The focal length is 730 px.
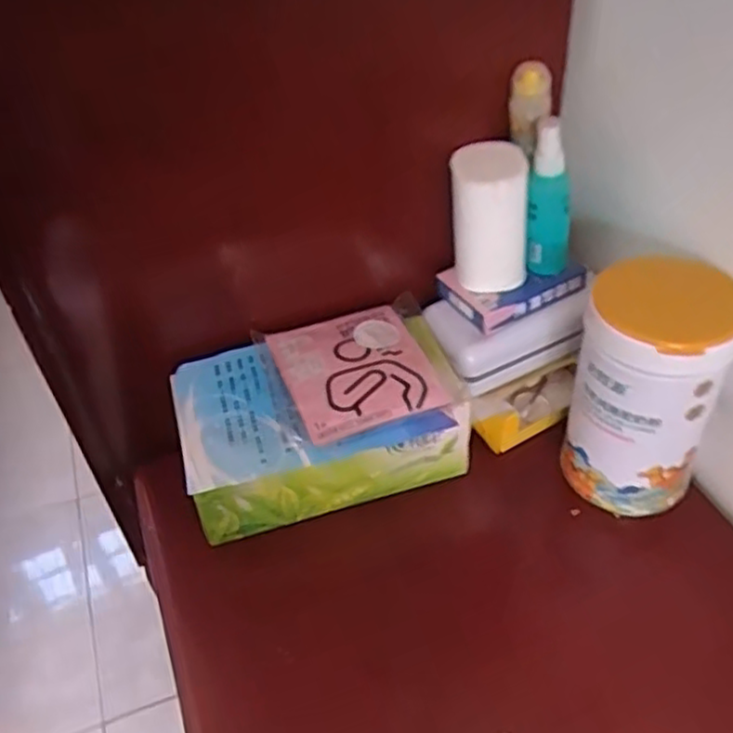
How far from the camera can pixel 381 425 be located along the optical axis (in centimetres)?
55.5

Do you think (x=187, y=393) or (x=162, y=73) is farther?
(x=187, y=393)

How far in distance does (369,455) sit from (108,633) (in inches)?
43.29

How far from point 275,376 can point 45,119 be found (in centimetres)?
36.7

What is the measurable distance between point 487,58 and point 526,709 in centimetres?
60.7

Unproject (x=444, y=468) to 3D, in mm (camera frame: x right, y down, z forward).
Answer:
(67, 88, 624)

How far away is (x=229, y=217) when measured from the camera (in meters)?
0.827

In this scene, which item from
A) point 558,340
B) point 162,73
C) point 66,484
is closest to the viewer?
point 162,73

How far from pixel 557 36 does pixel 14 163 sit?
639 mm

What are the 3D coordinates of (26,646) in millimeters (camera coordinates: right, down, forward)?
(-667, 548, 1420)

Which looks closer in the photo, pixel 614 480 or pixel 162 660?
pixel 614 480

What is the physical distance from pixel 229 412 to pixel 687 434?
13.71 inches

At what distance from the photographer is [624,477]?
22.72 inches

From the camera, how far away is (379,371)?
58.0 centimetres

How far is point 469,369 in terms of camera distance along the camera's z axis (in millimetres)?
627

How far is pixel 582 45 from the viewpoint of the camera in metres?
0.575

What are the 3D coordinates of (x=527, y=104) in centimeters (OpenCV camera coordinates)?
(12.9, -21.0, 58.4)

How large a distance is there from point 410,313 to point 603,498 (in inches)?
8.98

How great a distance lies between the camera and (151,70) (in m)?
0.504

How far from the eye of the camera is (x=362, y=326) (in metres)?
0.620

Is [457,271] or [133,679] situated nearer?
[457,271]

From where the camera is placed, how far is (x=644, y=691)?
0.678 metres

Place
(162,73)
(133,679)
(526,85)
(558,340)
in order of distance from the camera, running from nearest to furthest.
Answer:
(162,73) < (526,85) < (558,340) < (133,679)
